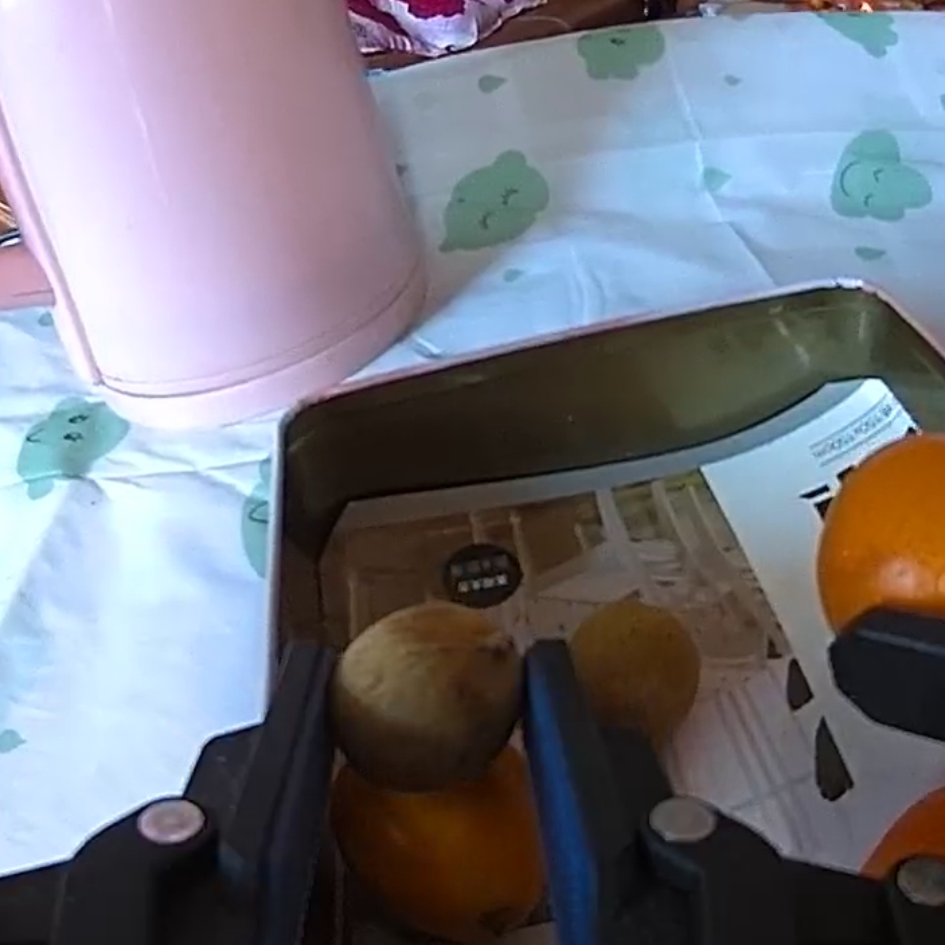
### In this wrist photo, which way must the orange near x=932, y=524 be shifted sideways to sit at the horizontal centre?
Left.

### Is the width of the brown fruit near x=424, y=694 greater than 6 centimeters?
No.

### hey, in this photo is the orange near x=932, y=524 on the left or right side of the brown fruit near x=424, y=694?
Right.

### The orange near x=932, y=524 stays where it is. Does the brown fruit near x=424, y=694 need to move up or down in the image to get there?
Up.

